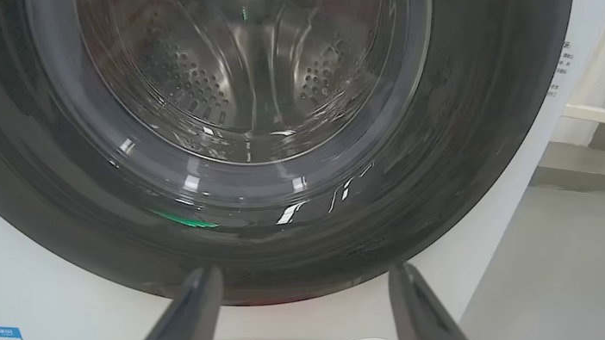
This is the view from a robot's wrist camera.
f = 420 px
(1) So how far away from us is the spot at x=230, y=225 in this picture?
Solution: Somewhere near 37.8 centimeters.
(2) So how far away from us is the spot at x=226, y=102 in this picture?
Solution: Somewhere near 38.1 centimeters.
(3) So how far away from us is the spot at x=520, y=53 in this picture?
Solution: Somewhere near 30.5 centimeters.
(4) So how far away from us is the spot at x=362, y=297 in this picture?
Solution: Somewhere near 45.9 centimeters.
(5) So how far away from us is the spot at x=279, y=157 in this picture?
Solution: Somewhere near 39.9 centimeters.
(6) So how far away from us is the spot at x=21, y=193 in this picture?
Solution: Somewhere near 33.5 centimeters.
